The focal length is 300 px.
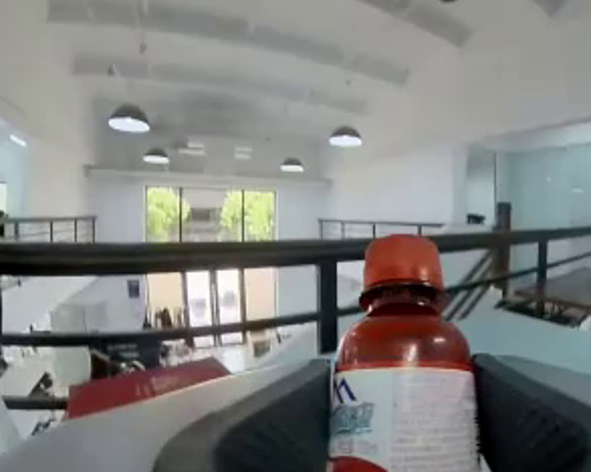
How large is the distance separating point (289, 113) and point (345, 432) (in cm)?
669.0

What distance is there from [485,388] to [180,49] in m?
5.466

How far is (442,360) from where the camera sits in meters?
0.075

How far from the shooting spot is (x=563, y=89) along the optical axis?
245.5cm

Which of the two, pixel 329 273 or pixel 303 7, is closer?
pixel 329 273

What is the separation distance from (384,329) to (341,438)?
34 mm

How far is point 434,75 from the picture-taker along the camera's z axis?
432.5 cm

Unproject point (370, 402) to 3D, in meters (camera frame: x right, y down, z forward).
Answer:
(0.018, 0.045, 0.076)

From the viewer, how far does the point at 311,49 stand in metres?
4.347

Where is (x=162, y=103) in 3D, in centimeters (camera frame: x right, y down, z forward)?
(-258.1, -236.6, 556.1)

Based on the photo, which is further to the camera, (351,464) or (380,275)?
(380,275)

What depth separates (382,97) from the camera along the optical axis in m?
5.538

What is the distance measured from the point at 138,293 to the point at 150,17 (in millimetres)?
4931

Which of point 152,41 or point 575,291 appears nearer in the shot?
point 575,291

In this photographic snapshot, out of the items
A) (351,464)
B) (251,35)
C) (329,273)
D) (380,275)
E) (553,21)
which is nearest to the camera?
(351,464)

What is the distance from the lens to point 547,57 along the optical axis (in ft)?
8.400

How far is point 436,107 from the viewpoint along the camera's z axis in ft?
14.373

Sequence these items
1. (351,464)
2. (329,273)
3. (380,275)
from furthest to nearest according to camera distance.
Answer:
(329,273) > (380,275) > (351,464)

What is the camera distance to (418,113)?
4740mm

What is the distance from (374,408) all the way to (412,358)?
0.017 m

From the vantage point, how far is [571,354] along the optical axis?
0.502m

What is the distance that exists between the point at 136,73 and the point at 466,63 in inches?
207.99

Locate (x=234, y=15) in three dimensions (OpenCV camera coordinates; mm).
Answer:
(-1019, -2974, 3785)
